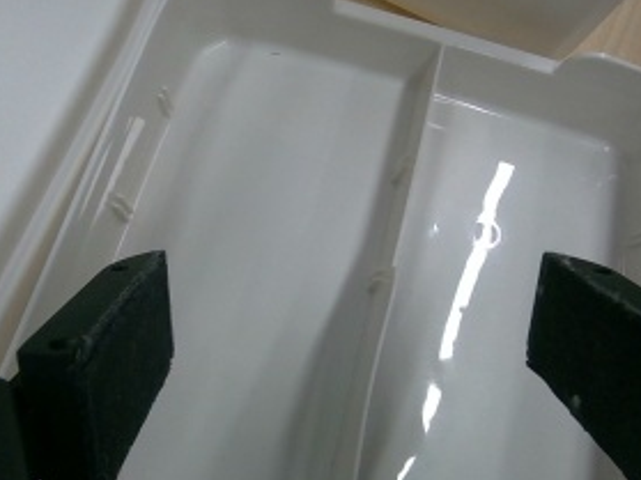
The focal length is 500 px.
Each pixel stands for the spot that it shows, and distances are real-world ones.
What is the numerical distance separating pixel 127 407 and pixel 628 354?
7.8cm

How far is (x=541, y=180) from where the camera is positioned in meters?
0.18

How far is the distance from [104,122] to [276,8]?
6.7cm

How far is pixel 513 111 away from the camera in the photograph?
0.18 metres

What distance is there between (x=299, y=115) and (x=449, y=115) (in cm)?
5.4

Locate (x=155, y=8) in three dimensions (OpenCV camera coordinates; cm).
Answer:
(-5.3, -7.4, 15.8)

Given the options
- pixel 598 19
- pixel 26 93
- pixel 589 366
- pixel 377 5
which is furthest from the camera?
pixel 377 5

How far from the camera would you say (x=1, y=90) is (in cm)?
13.4

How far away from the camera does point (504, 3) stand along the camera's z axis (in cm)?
16.4

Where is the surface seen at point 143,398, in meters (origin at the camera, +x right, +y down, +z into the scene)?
(-0.030, 0.027, 0.082)

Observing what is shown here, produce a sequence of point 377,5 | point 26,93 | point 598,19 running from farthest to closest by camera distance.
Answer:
point 377,5 > point 598,19 > point 26,93

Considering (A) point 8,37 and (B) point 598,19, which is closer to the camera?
(A) point 8,37

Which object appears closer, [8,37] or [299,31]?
[8,37]

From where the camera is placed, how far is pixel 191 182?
0.16 meters

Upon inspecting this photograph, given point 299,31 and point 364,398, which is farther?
point 299,31

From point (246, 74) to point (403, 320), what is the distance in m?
0.10

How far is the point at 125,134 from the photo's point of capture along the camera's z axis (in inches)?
5.68

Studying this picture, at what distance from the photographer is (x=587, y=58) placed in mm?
153

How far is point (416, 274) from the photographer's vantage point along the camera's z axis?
0.16 m

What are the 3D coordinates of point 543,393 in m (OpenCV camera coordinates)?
(0.069, 0.048, 0.155)

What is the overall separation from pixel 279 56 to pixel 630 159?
0.13 meters

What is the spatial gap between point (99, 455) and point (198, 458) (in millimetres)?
77

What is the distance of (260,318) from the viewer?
0.495ft
